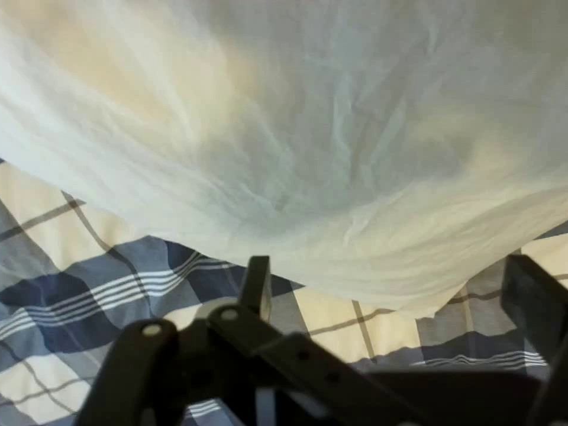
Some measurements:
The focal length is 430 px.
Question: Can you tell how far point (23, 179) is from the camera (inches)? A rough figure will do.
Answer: 21

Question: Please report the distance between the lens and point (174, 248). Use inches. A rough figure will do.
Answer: 22

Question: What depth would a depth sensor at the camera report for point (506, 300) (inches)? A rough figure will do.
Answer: 6

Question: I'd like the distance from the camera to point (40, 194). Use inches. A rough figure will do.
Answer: 21

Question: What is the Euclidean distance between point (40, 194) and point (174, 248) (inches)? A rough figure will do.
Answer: 6

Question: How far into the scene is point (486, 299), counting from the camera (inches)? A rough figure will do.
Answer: 22

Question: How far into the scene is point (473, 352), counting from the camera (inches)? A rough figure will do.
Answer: 24

